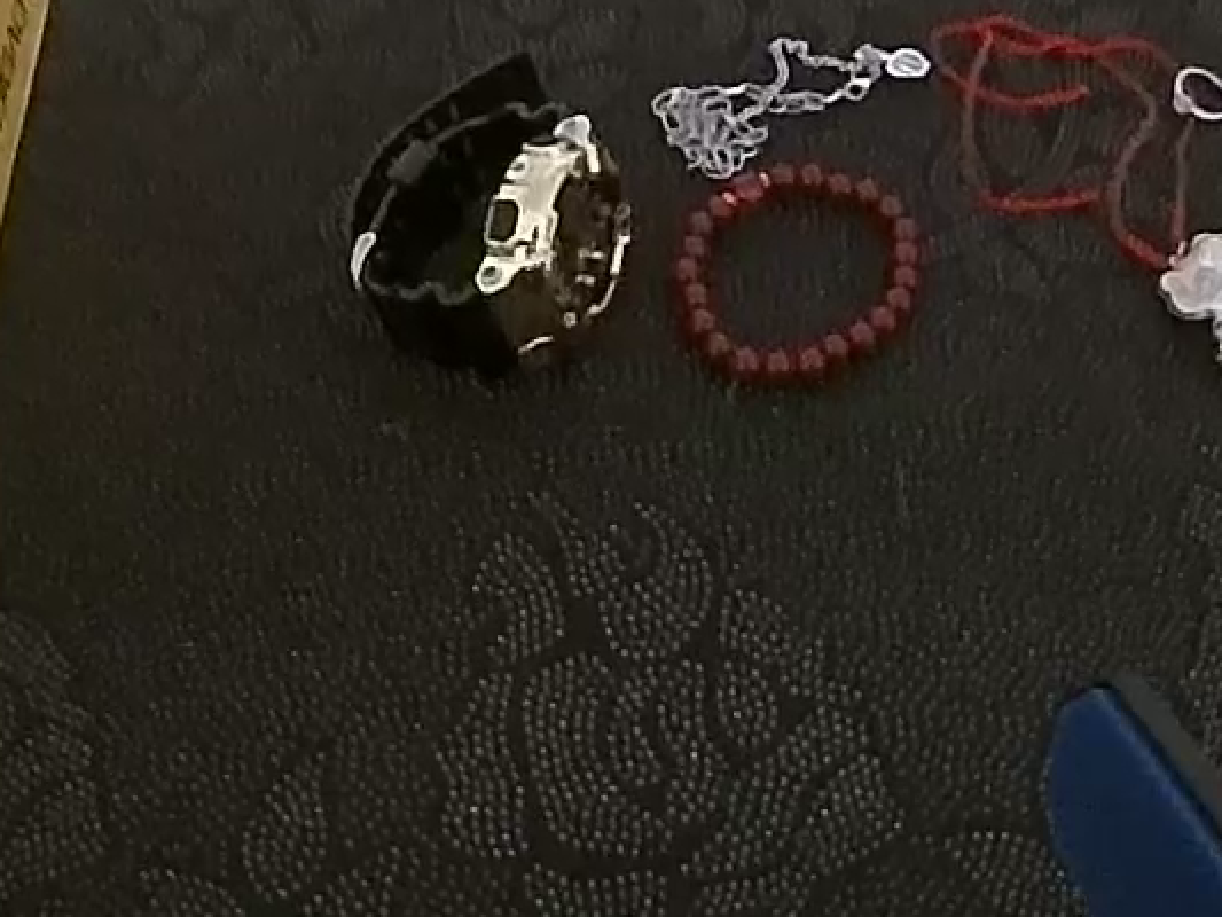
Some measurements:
Judging by the image, how wide do you think the black-strapped watch is in centimetres? Looks like 6.5 cm.
What's the depth to the silver pendant located at [1218, 278] in centimetres? Close to 32.8 cm.
What's the distance between the silver pendant located at [1218, 278] and the black-strapped watch located at [491, 205] in centimetres? Straight line: 19.0 cm.
Depth estimate for the black-strapped watch, please. Use centimetres. Roughly 31.6 cm.
